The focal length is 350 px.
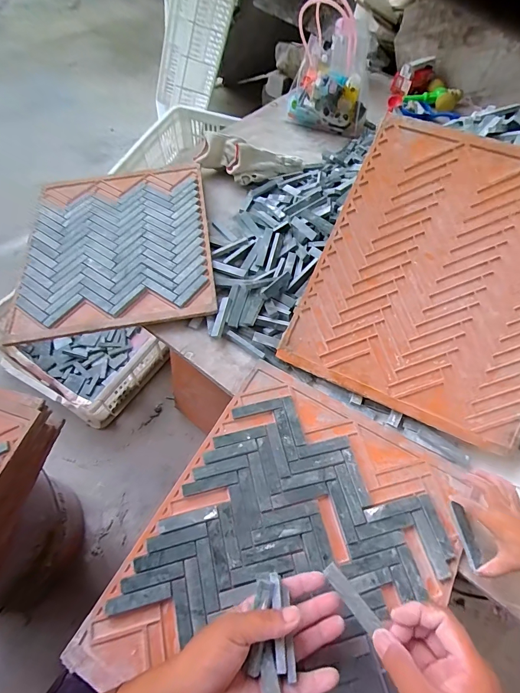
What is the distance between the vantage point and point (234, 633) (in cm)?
26.9

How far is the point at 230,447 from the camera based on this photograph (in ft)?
1.378

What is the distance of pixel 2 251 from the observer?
1012 mm

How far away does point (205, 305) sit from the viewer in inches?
19.66

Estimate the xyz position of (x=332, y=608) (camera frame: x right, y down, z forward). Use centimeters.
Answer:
(6.4, 23.4, 30.8)

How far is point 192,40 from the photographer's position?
1034 millimetres

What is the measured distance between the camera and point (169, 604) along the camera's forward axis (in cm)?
34.6

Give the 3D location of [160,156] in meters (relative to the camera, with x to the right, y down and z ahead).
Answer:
(-0.299, -0.571, 1.047)

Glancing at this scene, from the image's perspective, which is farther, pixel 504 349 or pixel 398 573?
pixel 504 349

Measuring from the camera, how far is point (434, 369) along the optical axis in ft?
1.417

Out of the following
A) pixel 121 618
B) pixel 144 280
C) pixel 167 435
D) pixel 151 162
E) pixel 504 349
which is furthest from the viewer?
pixel 151 162

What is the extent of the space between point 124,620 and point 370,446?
31.8 cm

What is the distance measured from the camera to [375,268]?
0.458m

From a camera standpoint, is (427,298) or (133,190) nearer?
(427,298)

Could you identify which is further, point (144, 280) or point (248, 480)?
point (144, 280)

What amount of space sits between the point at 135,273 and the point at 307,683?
50.2 centimetres

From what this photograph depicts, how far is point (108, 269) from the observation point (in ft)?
1.715

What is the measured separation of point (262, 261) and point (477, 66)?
0.757 m

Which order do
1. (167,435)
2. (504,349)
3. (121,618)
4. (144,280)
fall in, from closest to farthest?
1. (121,618)
2. (504,349)
3. (144,280)
4. (167,435)

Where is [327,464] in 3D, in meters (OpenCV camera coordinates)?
(0.080, 0.140, 0.412)

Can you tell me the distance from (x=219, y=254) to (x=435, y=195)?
12.29 inches

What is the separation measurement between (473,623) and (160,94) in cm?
185.4

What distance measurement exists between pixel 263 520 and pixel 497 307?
1.223 ft
